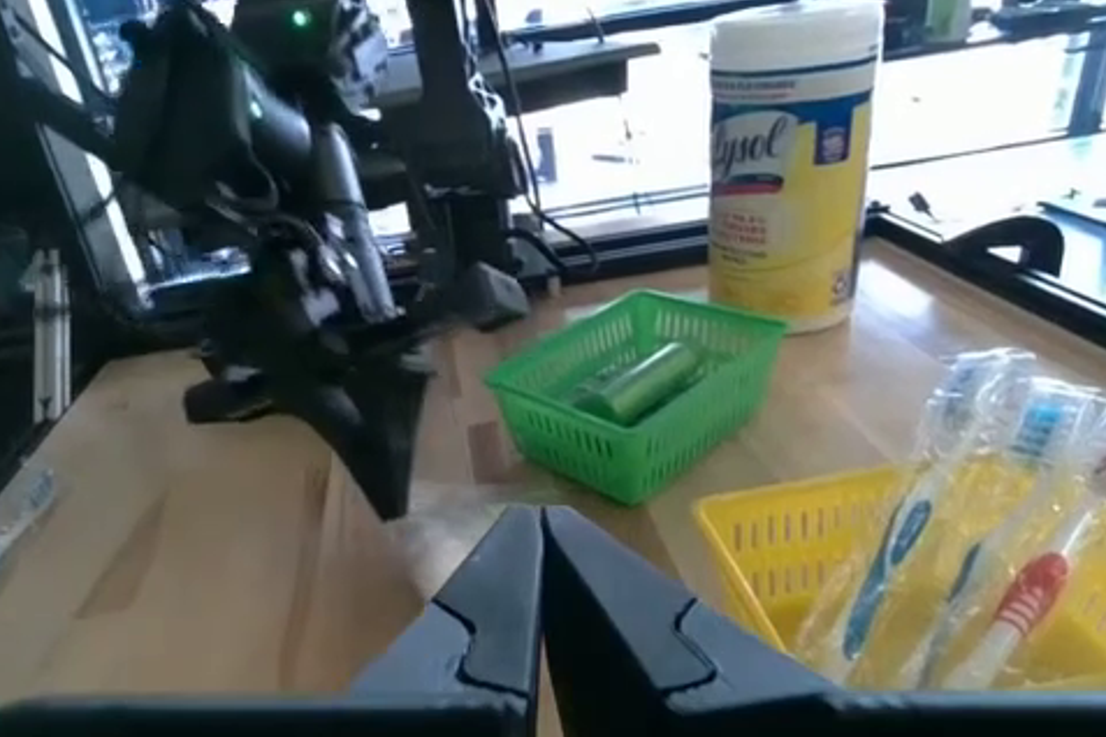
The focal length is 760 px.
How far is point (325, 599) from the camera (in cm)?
36.6
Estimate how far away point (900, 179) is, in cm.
331.1
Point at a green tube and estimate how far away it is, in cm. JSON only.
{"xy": [650, 381], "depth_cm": 42.1}
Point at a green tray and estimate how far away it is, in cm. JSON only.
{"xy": [624, 460], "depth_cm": 37.7}
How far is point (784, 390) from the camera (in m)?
0.477
